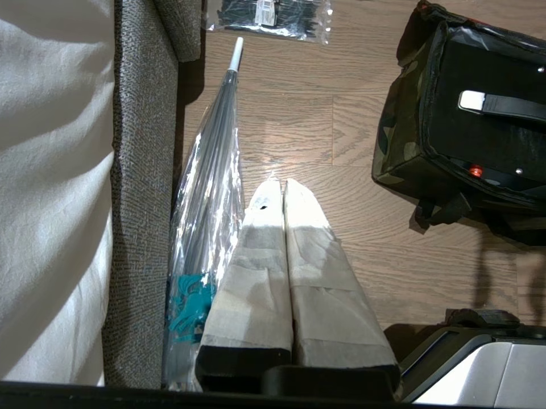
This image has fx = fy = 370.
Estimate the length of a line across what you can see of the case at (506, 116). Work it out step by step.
Physical size ~ 28.9 cm
Opposite edges: (480, 222), (527, 35)
Size in pixels = sqrt((527 - 480)**2 + (222 - 35)**2) = 193 px
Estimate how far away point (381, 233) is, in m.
0.626
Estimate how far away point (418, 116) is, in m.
0.500
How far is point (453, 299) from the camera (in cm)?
60.9
